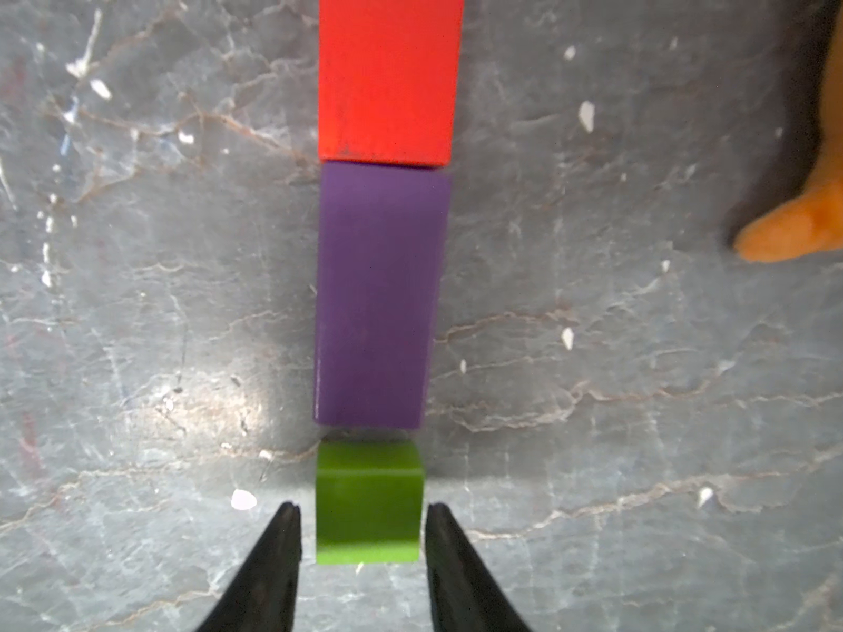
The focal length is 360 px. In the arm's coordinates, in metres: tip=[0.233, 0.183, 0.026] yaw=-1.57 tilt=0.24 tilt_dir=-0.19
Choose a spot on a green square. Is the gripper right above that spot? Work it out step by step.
Green square: pixel (366, 492)
Where the gripper would land: (373, 515)
Error right in the image ≈ -0.002 m
Error up in the image ≈ 0.007 m
Image right, in the arm's axes = (cos(yaw), sin(yaw)) = (cos(-1.57), sin(-1.57)) = (0.001, -1.000)
Image up, in the arm's axes = (-sin(yaw), cos(yaw)) = (1.000, 0.001)
Move = error right · image right + error up · image up = -0.002 · (0.001, -1.000) + 0.007 · (1.000, 0.001) = (0.007, 0.002) m
Goal = tip + move = (0.233, 0.183) + (0.007, 0.002) = (0.240, 0.185) m
Length of the move = √(0.007² + 0.002²) = 0.007 m
Lined up (within 0.02 m)? 0.007 < 0.02, so yes
